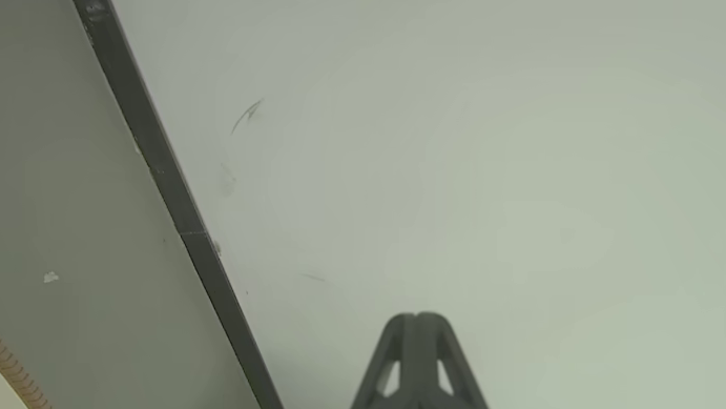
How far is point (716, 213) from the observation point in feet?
2.046

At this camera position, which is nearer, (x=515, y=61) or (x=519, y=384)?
(x=515, y=61)

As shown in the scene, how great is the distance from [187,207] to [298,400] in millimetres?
409

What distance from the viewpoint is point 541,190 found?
669 mm

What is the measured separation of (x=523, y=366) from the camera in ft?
2.615

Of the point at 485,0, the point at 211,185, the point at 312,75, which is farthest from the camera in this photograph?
the point at 211,185

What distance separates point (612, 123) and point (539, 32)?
5.66 inches

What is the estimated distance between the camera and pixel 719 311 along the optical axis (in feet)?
2.227

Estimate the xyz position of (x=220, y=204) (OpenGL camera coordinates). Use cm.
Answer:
(-20.6, -0.2, -78.7)

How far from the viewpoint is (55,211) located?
0.616 m

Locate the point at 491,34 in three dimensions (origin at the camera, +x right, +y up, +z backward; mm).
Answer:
(151, 199, -606)

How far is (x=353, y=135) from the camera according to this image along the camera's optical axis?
2.286 ft

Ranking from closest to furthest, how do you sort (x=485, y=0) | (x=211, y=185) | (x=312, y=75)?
(x=485, y=0) → (x=312, y=75) → (x=211, y=185)

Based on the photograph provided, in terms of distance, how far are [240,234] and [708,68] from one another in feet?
2.176

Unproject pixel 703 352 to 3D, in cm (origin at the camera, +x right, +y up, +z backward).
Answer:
(52.2, -22.5, -70.9)

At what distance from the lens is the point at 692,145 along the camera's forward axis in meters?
0.599

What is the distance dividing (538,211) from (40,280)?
0.598 meters

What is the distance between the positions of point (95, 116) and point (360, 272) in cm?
40.8

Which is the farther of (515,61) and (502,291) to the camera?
(502,291)

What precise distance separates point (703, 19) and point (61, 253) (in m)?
0.766

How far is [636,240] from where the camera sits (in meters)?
0.667

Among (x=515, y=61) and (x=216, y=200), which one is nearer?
(x=515, y=61)

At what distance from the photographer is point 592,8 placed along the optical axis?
570 mm
